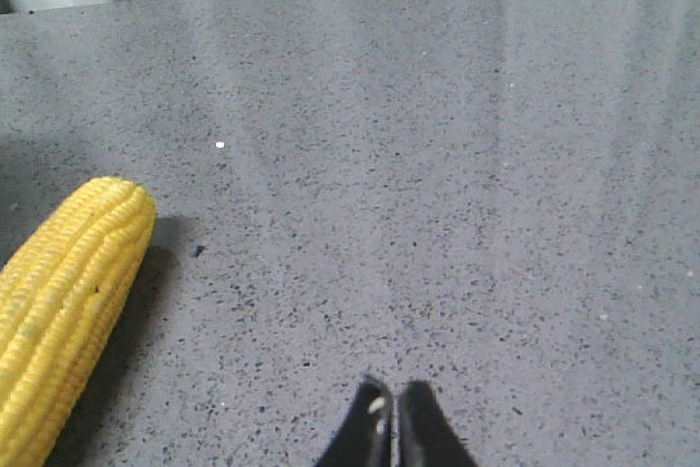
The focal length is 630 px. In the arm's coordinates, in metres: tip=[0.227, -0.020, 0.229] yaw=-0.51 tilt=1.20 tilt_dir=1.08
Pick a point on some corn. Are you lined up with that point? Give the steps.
Corn: at (52, 306)
Where the gripper would land, going straight down: below the picture
Error right in the picture ≈ -0.136 m
Error up in the picture ≈ 0.106 m
Picture right, in the arm's axes = (cos(yaw), sin(yaw)) = (cos(-0.51), sin(-0.51)) = (0.873, -0.488)
Picture up, in the arm's axes = (-sin(yaw), cos(yaw)) = (0.488, 0.873)
Move = error right × picture right + error up × picture up = -0.136 × (0.873, -0.488) + 0.106 × (0.488, 0.873) = (-0.067, 0.159) m
Goal = tip + move = (0.227, -0.020) + (-0.067, 0.159) = (0.160, 0.139) m
Distance to move = √((-0.067)² + 0.159²) = 0.173 m
Lined up (within 0.02 m)? 0.173 ≥ 0.02, so no
